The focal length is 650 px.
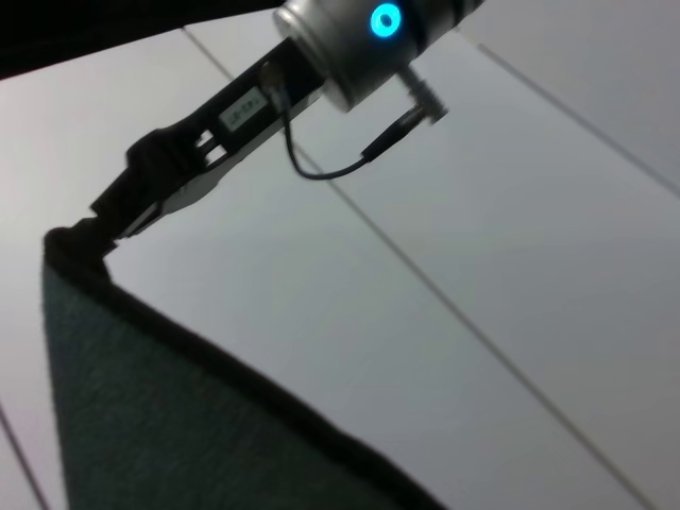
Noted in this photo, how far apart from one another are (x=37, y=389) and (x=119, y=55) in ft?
1.504

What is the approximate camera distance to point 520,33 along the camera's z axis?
36.10 inches

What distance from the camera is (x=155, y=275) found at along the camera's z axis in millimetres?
617

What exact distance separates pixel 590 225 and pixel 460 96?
25.7 centimetres

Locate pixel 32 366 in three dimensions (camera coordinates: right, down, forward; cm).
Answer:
(-25.3, 9.0, 54.9)

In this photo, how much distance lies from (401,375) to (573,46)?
53.9 centimetres

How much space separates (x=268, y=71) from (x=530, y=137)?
659 millimetres

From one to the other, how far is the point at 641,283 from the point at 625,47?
30.5 cm

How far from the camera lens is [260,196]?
70.1 centimetres

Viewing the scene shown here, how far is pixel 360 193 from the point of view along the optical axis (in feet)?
2.390

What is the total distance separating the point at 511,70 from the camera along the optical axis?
0.941m

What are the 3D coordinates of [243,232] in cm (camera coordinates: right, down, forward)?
(-9.2, -2.7, 66.5)

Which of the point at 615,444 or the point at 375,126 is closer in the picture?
the point at 615,444

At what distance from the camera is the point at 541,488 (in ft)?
1.769

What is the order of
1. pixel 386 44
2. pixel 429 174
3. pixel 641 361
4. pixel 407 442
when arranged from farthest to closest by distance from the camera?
1. pixel 429 174
2. pixel 641 361
3. pixel 407 442
4. pixel 386 44

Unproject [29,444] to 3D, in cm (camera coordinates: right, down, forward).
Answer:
(-23.7, 14.5, 51.0)

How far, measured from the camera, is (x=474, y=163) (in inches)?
31.37

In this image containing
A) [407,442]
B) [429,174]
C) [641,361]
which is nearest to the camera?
[407,442]

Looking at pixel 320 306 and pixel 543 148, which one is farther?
pixel 543 148

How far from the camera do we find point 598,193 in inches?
31.25

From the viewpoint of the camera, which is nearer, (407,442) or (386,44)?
(386,44)

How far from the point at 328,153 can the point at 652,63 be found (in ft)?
1.332

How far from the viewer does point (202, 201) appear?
0.682 m
